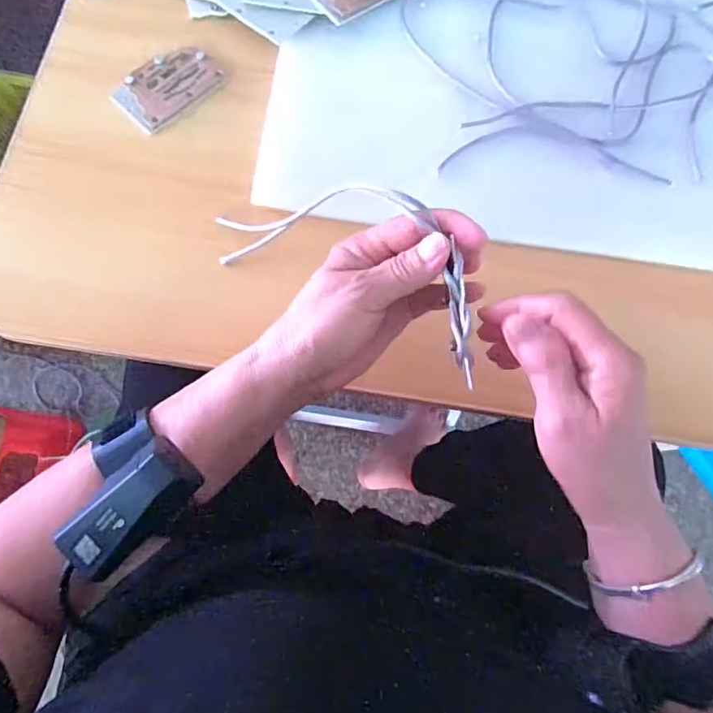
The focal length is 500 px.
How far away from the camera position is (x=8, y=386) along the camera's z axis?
3.256 ft

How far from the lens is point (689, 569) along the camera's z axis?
0.884ft

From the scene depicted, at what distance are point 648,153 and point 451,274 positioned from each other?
0.253 metres

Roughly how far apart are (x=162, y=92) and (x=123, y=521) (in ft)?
1.120

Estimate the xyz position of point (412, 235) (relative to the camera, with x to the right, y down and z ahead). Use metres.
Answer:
(0.030, -0.067, 0.276)

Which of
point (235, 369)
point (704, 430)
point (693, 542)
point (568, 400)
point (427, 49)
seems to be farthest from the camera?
point (693, 542)

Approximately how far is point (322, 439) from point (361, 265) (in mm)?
793

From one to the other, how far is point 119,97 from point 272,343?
270 millimetres

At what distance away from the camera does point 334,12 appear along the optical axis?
1.341ft

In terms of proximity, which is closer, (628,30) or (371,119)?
(371,119)

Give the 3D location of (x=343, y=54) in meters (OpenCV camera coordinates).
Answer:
(-0.011, -0.248, 0.405)

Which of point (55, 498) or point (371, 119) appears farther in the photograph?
point (371, 119)

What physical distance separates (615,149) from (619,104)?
0.139 ft

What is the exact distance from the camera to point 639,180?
1.338 feet

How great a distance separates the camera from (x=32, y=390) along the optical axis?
3.262 ft

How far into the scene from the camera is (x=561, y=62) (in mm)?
428

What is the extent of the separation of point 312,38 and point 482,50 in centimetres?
14.4

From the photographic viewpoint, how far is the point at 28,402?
0.988 meters

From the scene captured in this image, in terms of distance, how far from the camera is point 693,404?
380 millimetres

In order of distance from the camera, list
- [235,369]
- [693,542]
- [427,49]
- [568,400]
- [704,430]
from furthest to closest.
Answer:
[693,542] > [427,49] > [704,430] > [235,369] > [568,400]

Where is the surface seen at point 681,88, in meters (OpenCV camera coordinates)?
(0.268, -0.224, 0.432)

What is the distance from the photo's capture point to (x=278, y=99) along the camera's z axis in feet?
1.271

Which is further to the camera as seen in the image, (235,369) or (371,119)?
(371,119)
